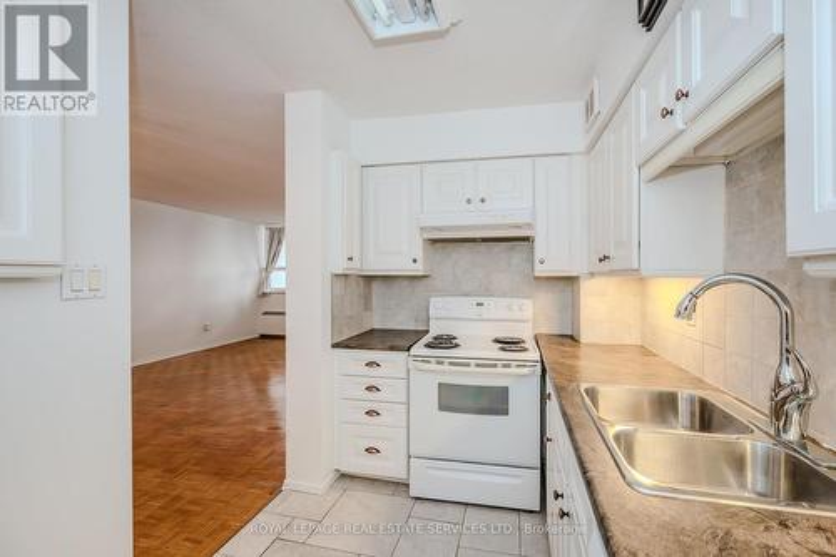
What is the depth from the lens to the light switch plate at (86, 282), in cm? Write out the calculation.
Opposite edges: (60, 282), (106, 282)
Real size parallel to the image plane ~ 14.2 cm
Size in pixels = 106 - 60 = 46 px
Focal length ~ 380 px
Distance from the camera = focal length * real size / size in pixels = 380 * 14.2 / 46 = 117.3 cm
